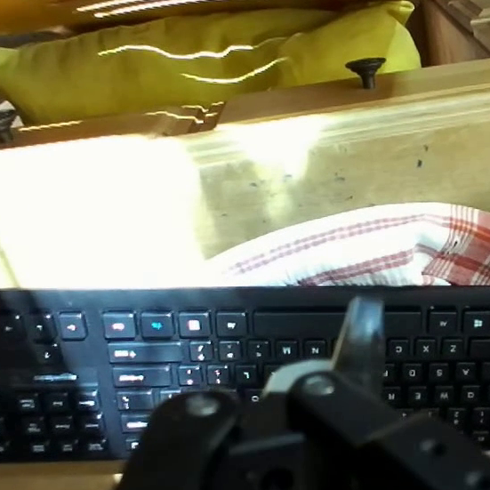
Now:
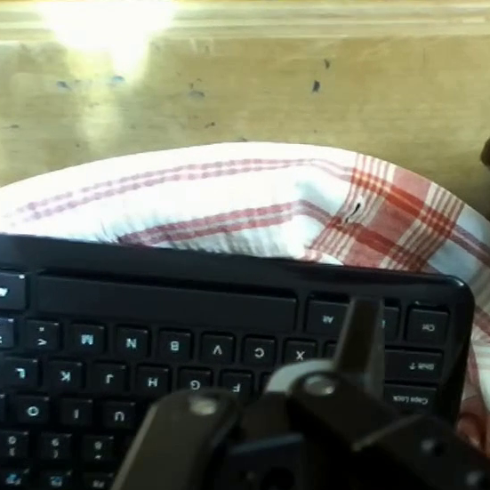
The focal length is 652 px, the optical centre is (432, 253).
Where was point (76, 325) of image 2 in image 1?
[279, 342]
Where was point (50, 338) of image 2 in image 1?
[263, 351]
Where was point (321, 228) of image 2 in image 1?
[430, 259]
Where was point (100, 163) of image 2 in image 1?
[279, 231]
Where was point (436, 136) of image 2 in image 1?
out of view
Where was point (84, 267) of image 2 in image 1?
[281, 304]
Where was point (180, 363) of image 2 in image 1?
hidden
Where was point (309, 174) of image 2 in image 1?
[422, 227]
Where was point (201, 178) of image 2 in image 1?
[349, 236]
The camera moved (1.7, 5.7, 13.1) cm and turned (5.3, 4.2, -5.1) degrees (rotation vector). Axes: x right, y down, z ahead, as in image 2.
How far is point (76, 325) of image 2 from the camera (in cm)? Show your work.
In image 1: (279, 342)
Lens distortion: small
Corrected for the turn = (279, 342) rotated by (-5.3, -4.2, 5.1) degrees = (214, 390)
Disparity in x = 214 − 76 = 138 px
Pixels from centre = 214 − 432 = -218 px
Depth = (focal length × move right − pixels from centre × move ahead) / disparity = (652 × 1.7 − (-218) × 13.1) / 138 = (1108.4 − (-2855.8)) / 138 = 3964.2 / 138 = 28.7 cm
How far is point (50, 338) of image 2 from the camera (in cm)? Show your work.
In image 1: (263, 351)
Lens distortion: small
Corrected for the turn = (263, 351) rotated by (-5.3, -4.2, 5.1) degrees = (196, 398)
Disparity in x = 196 − 50 = 146 px
Pixels from centre = 196 − 432 = -236 px
Depth = (focal length × move right − pixels from centre × move ahead) / disparity = (652 × 1.7 − (-236) × 13.1) / 146 = (1108.4 − (-3091.6)) / 146 = 4200 / 146 = 28.8 cm
